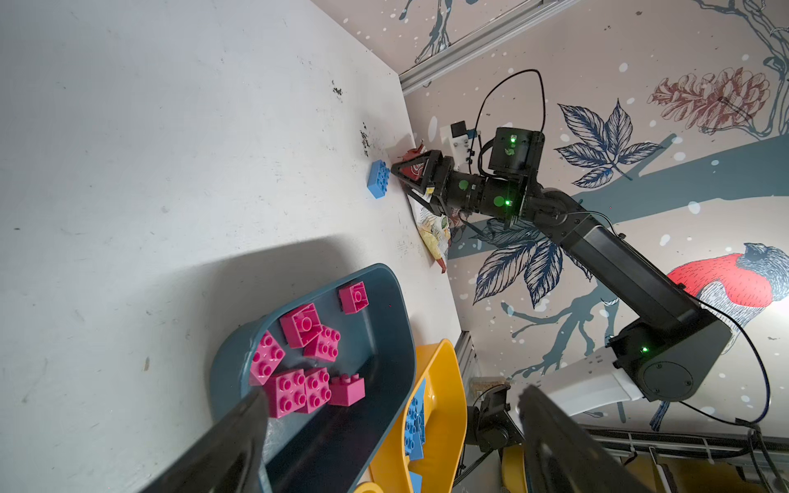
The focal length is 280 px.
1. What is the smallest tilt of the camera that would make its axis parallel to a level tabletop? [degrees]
Around 28 deg.
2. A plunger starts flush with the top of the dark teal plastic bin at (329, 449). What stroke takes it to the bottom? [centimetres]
Around 6.3 cm.
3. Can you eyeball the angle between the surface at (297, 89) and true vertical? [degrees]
Around 90 deg.
